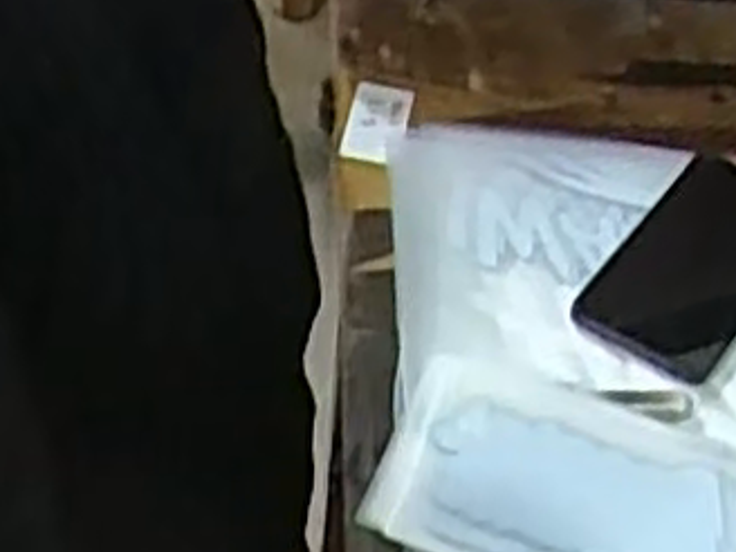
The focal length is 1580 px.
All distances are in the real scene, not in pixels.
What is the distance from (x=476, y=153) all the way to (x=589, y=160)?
0.06 meters

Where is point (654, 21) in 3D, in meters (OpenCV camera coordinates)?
(0.174, -0.155, 0.964)

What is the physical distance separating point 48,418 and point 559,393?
0.878ft

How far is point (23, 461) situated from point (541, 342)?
27.7 centimetres

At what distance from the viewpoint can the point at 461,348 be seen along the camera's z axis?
746 millimetres

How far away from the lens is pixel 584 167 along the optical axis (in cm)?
85.9

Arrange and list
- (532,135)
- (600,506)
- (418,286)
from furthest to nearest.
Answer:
(532,135)
(418,286)
(600,506)

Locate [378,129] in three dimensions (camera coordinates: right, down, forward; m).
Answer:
(0.006, -0.080, 0.862)

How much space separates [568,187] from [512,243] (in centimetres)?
5.6

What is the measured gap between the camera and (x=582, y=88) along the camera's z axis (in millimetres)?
901

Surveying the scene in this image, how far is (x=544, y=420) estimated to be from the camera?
28.28 inches

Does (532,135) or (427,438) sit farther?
(532,135)

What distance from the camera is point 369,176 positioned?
0.83 metres

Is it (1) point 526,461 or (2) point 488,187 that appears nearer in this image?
(1) point 526,461

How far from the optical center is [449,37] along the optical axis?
0.95m

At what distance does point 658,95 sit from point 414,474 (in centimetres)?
34.0

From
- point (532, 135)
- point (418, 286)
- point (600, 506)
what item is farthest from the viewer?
point (532, 135)

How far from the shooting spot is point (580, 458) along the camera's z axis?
2.306 feet

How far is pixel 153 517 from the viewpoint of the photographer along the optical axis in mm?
873

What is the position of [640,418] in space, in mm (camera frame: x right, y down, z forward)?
(125, 65, 721)

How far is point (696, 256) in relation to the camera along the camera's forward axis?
2.601ft

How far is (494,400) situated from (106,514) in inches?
10.00

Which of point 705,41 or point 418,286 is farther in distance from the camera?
point 705,41
